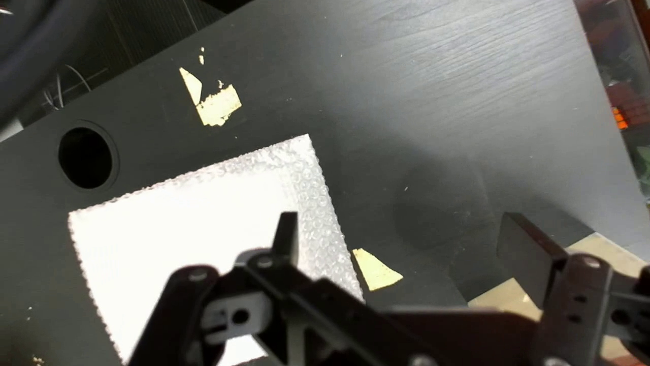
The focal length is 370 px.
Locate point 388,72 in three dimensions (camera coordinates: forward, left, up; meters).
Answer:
(0.366, -0.060, 0.110)

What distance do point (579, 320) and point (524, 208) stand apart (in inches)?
12.33

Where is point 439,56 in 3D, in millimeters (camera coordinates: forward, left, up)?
(356, -106, 122)

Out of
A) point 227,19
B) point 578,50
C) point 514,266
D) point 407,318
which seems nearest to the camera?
point 407,318

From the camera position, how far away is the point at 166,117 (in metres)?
0.415

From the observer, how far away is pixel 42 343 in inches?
19.88

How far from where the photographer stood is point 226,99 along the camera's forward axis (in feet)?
1.309

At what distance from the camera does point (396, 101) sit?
369 mm

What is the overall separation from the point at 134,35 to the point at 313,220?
3.945ft

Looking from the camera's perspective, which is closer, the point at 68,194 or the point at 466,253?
the point at 466,253

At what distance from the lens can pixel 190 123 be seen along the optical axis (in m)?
0.411

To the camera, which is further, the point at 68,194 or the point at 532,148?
the point at 68,194

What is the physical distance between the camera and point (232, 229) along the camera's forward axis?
417 millimetres

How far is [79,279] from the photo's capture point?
1.563 ft

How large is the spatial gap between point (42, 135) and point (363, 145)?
384 mm

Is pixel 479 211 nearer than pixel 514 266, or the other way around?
pixel 514 266

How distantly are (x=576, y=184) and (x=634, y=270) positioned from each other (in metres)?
0.098

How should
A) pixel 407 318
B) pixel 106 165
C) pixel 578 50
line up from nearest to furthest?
pixel 407 318 → pixel 578 50 → pixel 106 165

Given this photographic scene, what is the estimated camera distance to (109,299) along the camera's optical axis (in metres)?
0.458

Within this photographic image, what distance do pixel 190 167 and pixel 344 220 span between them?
0.183 m

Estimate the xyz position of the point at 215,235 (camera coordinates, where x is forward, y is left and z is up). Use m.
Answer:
(0.421, 0.127, -0.057)

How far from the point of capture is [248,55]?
1.270 ft

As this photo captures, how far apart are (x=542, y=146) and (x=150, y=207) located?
0.420m
